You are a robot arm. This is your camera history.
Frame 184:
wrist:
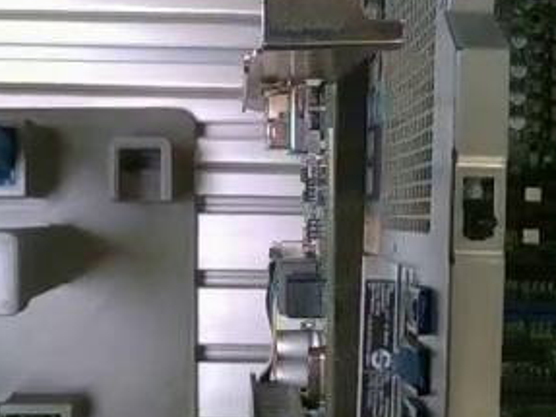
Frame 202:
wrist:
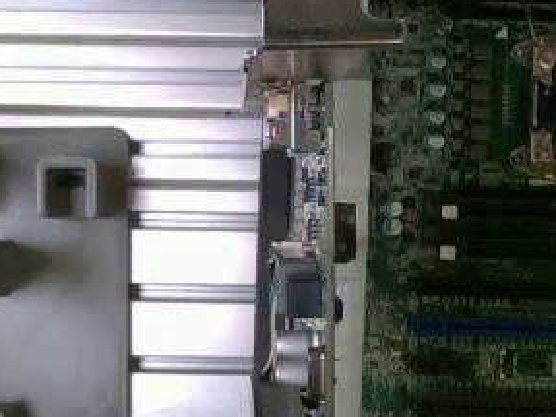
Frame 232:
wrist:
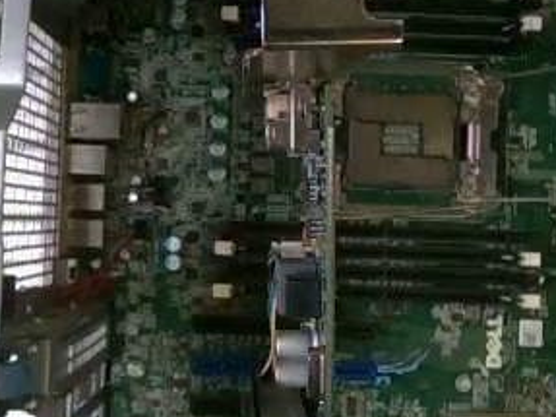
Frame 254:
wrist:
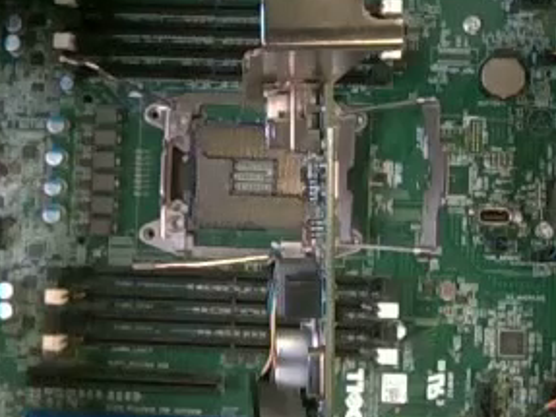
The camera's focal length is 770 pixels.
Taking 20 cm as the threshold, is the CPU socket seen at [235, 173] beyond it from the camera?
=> Yep
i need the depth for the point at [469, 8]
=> 36.0 cm
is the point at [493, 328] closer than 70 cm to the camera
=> Yep
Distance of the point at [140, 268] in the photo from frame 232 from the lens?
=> 38.6 cm
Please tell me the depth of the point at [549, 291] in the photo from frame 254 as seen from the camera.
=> 35.6 cm
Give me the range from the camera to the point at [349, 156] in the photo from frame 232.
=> 38.8 cm
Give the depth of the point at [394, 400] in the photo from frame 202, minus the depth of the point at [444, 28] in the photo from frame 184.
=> 14.5 cm
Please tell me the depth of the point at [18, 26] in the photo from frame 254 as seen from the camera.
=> 35.1 cm
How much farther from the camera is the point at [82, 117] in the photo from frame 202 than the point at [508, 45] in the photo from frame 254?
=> 5.7 cm
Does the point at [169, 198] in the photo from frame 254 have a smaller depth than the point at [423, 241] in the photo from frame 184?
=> Nope
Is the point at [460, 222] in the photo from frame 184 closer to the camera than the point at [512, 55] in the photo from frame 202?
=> Yep
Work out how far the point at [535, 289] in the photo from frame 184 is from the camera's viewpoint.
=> 39.6 cm
